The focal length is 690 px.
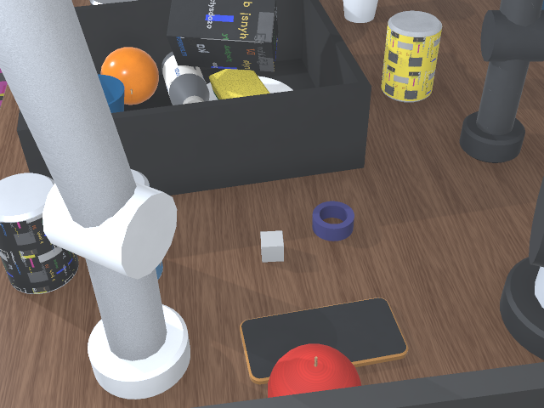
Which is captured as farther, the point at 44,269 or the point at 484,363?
the point at 44,269

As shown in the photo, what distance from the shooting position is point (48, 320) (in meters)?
0.699

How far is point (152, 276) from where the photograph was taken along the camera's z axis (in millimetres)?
574

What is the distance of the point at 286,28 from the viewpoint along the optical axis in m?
1.053

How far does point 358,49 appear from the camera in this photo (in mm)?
1116

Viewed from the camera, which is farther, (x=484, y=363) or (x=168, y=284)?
(x=168, y=284)

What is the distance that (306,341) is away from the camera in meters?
0.664

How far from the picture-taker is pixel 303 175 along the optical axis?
868mm

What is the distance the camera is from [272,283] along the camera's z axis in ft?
2.404

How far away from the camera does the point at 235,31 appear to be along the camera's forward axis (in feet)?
2.830

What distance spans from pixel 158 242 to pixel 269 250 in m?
0.221

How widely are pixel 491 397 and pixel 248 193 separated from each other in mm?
447

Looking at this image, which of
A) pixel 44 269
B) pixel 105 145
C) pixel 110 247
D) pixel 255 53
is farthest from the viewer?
pixel 255 53

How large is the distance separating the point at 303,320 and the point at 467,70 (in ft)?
1.847

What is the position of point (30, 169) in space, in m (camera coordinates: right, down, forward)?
(-0.273, -0.039, 0.779)

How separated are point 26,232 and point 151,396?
199 mm

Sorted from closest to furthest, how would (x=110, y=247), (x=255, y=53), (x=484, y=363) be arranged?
(x=110, y=247) → (x=484, y=363) → (x=255, y=53)

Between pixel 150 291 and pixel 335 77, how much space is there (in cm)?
44.8

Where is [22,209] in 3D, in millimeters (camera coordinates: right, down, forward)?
(-239, 5, 661)

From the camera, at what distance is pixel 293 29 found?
105.6cm

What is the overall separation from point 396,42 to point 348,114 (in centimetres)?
18.4

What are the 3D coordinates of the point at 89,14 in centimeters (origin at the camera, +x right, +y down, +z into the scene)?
(-25.8, -26.7, 97.5)

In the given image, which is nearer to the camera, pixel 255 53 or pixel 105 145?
pixel 105 145
